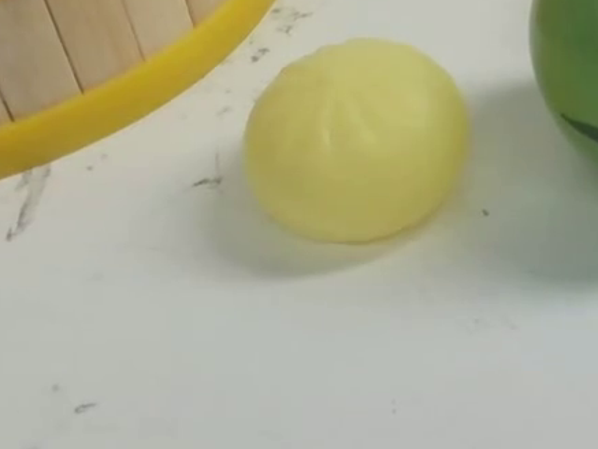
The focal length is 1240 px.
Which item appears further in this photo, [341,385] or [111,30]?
[111,30]

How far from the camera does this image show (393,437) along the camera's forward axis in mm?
264

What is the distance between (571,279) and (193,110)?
125 millimetres

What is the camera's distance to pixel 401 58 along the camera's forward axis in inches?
11.72

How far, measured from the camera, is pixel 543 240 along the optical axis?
0.960ft

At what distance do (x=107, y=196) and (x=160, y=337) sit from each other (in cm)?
5.4

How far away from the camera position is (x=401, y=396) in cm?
27.1

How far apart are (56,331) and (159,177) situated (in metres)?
0.05

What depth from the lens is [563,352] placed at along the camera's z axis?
0.881 ft

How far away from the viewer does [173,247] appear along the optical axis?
0.32m

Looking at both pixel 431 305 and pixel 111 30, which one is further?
pixel 111 30

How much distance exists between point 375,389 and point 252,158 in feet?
0.21

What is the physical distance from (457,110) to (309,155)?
3.9 cm

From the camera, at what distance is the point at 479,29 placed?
359 millimetres

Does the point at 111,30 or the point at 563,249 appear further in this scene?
the point at 111,30

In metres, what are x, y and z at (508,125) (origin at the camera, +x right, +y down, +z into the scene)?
(0.055, -0.026, 0.325)

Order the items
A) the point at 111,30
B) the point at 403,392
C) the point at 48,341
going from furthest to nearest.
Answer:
1. the point at 111,30
2. the point at 48,341
3. the point at 403,392

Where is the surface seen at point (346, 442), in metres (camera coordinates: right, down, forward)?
(0.010, 0.046, 0.265)

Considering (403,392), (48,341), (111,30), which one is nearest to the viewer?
(403,392)

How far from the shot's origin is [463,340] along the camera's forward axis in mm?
277

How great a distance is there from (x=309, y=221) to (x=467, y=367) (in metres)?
0.05

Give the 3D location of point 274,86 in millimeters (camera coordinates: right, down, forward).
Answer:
(-6, -33, 303)

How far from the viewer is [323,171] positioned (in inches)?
11.34
